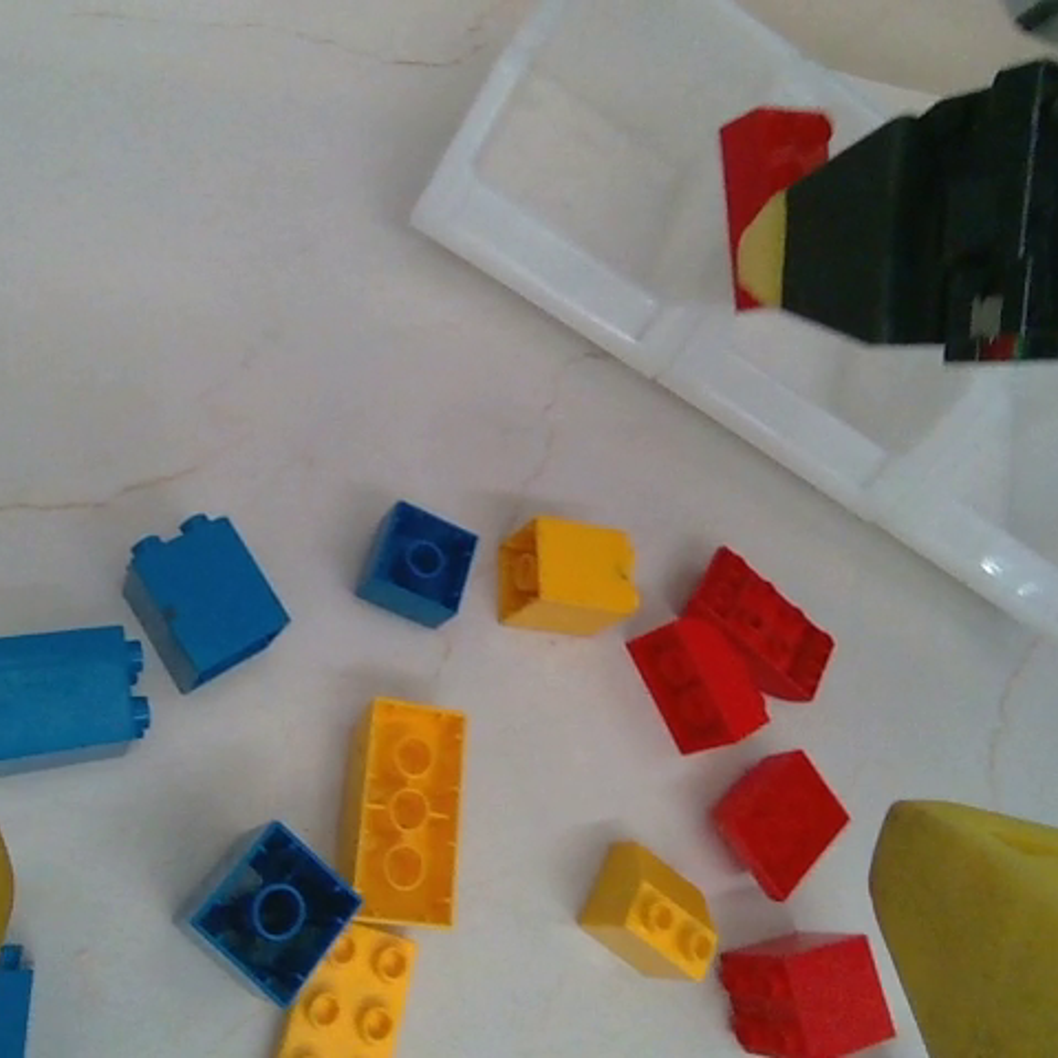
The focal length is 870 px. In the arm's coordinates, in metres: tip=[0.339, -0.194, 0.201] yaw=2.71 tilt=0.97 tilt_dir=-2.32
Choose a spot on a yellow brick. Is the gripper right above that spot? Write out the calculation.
Yellow brick: pixel (567, 571)
Where the gripper would land: (202, 908)
Gap right in the picture ≈ 0.114 m
Gap up in the picture ≈ 0.108 m
Picture right, in the arm's axes = (cos(yaw), sin(yaw)) = (cos(2.71), sin(2.71)) = (-0.908, 0.418)
Picture up, in the arm's axes = (-sin(yaw), cos(yaw)) = (-0.418, -0.908)
Move = gap right × picture right + gap up × picture up = 0.114 × (-0.908, 0.418) + 0.108 × (-0.418, -0.908) = (-0.149, -0.050) m
Goal = tip + move = (0.339, -0.194) + (-0.149, -0.050) = (0.190, -0.244) m
Distance to move = √((-0.149)² + (-0.050)²) = 0.157 m
Lined up (within 0.02 m)? 0.157 ≥ 0.02, so no
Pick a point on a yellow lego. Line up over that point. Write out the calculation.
Yellow lego: pixel (646, 913)
Where the gripper would land: (202, 908)
Gap right in the picture ≈ 0.136 m
Gap up in the picture ≈ 0.000 m
Picture right, in the arm's axes = (cos(yaw), sin(yaw)) = (cos(2.71), sin(2.71)) = (-0.908, 0.418)
Picture up, in the arm's axes = (-sin(yaw), cos(yaw)) = (-0.418, -0.908)
Move = gap right × picture right + gap up × picture up = 0.136 × (-0.908, 0.418) + 0.000 × (-0.418, -0.908) = (-0.123, 0.057) m
Goal = tip + move = (0.339, -0.194) + (-0.123, 0.057) = (0.216, -0.137) m
Distance to move = √((-0.123)² + 0.057²) = 0.136 m
Lined up before the move (within 0.02 m)? 0.136 ≥ 0.02, so no
